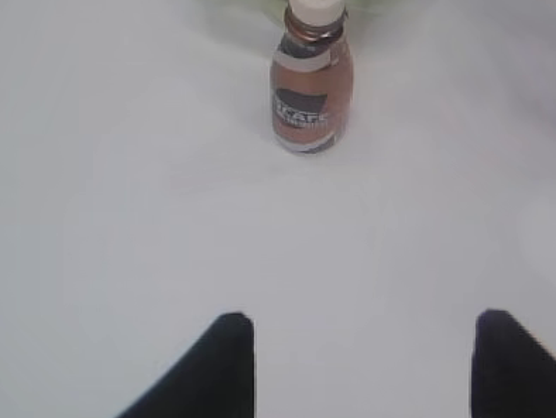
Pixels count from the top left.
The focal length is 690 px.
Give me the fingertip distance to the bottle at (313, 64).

32.5 cm, roughly.

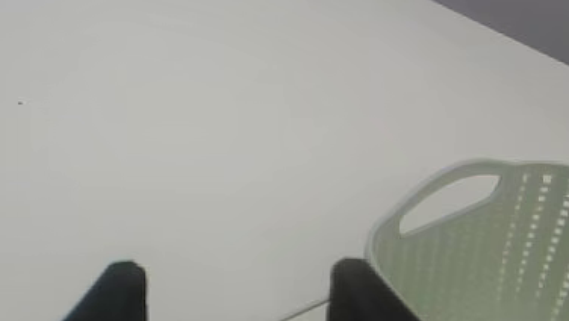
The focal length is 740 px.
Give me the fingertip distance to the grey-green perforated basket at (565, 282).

29.2 cm, roughly.

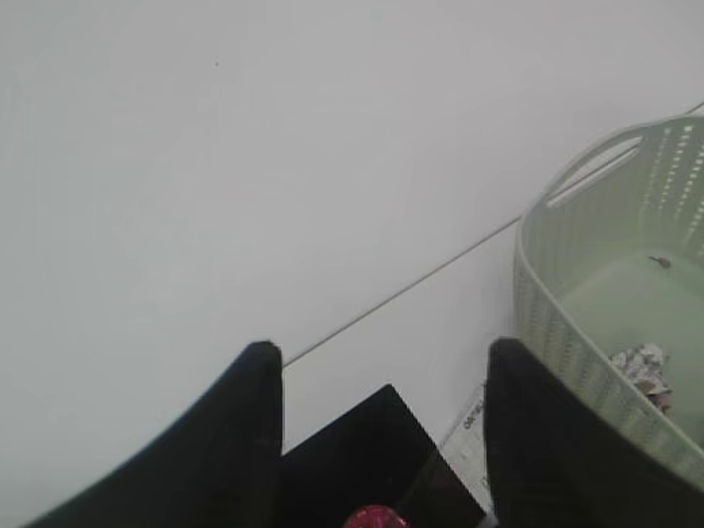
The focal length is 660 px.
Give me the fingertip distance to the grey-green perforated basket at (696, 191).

30.9 cm, roughly.

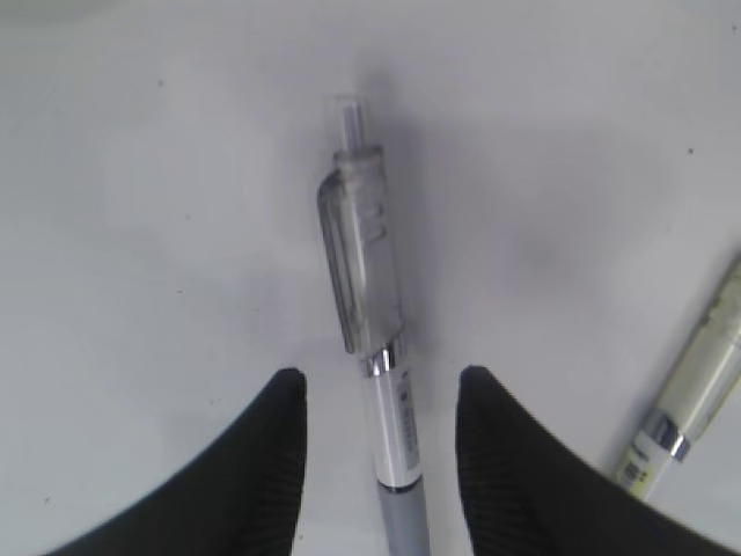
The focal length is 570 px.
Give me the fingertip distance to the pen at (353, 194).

4.6 cm, roughly.

